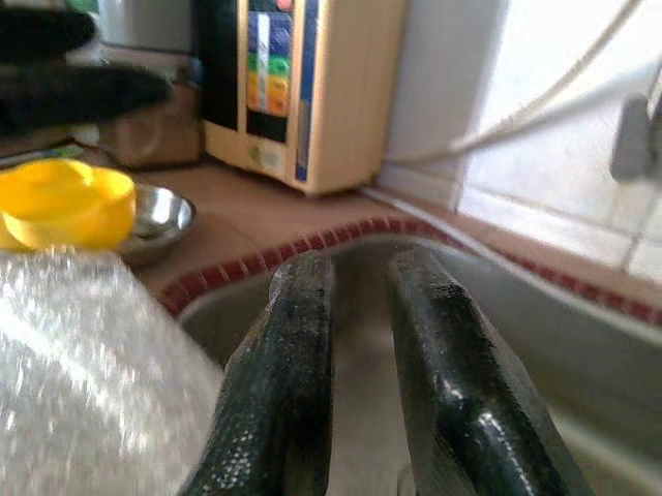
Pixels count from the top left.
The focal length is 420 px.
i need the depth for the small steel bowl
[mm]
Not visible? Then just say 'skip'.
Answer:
Roughly 376 mm
